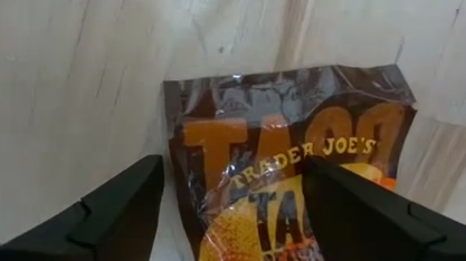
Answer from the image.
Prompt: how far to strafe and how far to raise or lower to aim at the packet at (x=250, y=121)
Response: 0.1 inches right, 0.7 inches up.

